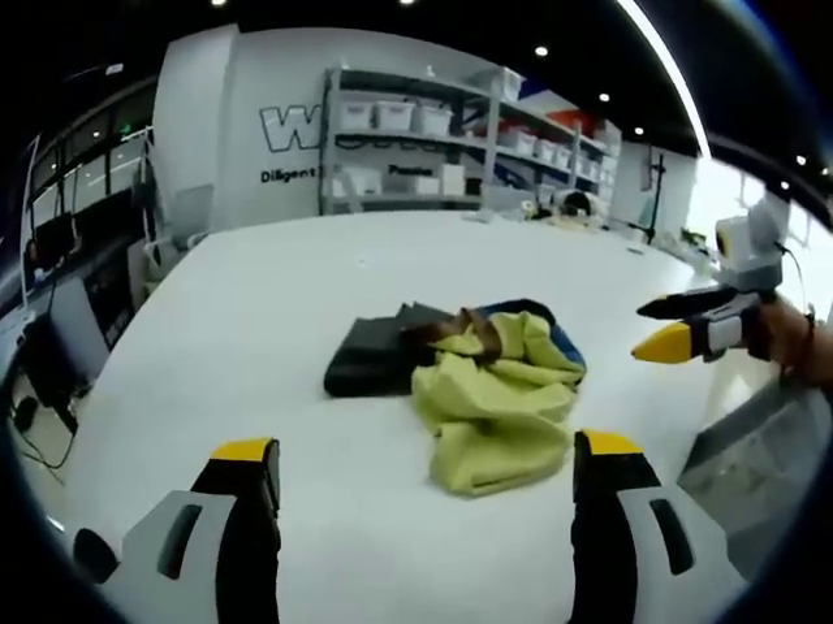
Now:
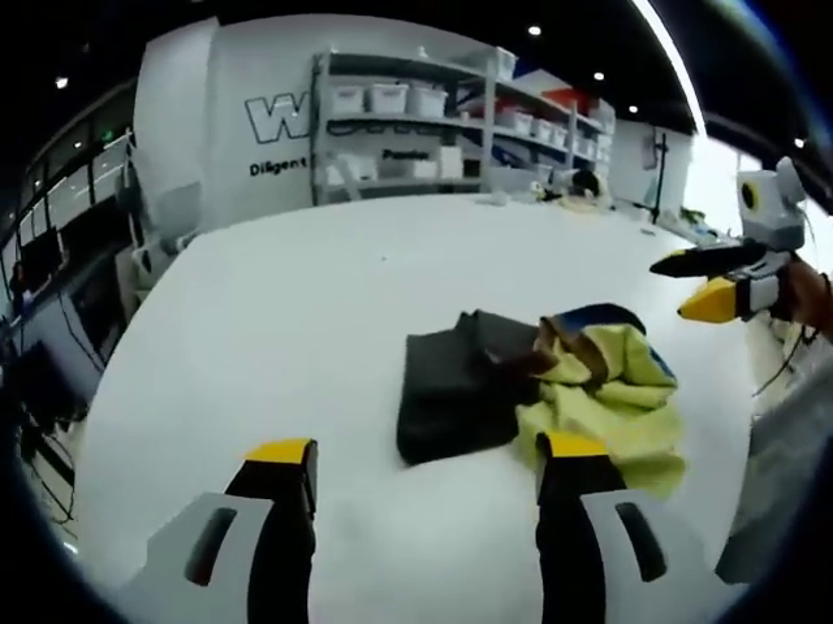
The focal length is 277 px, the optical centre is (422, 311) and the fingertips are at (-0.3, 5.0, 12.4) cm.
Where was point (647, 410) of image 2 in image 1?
[537, 386]
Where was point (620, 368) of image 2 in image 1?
[521, 351]
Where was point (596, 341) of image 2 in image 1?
[496, 324]
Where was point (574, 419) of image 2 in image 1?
[451, 377]
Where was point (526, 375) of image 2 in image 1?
[425, 343]
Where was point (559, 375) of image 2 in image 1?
[451, 345]
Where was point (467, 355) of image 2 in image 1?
[394, 331]
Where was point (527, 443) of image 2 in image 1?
[416, 394]
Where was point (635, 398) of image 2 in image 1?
[526, 374]
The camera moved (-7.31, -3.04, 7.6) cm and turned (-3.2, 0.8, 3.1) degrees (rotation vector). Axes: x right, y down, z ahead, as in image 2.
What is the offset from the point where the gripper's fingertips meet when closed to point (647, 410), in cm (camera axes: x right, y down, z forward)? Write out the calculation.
Same point in image 1: (537, 386)
Lens distortion: too large to triangulate
Depth by eye ≈ 16.0 cm
Right of the camera ≈ 18.5 cm
Down from the camera ≈ 8.1 cm
Offset = (right, down, depth) − fingertips = (18.5, 8.1, 16.0) − (-0.3, 5.0, 12.4) = (18.8, 3.1, 3.6) cm
Would the fingertips close on that exact spot? no
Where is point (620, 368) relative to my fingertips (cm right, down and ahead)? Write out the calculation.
Same point in image 1: (521, 351)
Lens distortion: too large to triangulate
Depth by eye ≈ 18.4 cm
Right of the camera ≈ 16.5 cm
Down from the camera ≈ 4.8 cm
Offset = (right, down, depth) − fingertips = (16.5, 4.8, 18.4) − (-0.3, 5.0, 12.4) = (16.8, -0.2, 6.0) cm
Would the fingertips close on that exact spot? no
